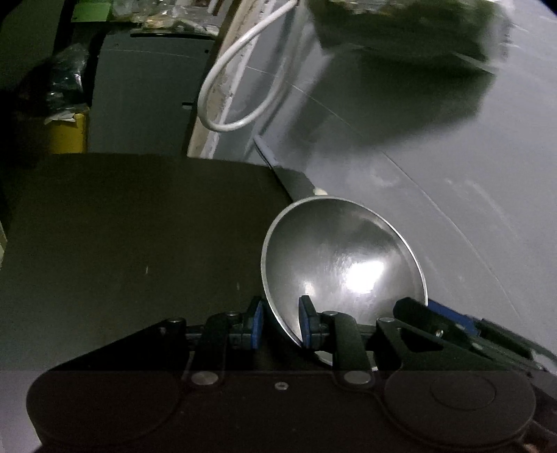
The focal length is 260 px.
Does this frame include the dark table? Yes
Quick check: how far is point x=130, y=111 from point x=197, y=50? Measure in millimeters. approx 329 millimetres
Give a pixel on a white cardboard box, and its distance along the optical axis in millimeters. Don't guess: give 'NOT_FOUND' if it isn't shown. NOT_FOUND
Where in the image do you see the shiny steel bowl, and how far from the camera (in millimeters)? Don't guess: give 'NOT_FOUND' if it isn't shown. x=345, y=265, 191 millimetres
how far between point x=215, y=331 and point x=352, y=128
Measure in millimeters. About 400 millimetres.
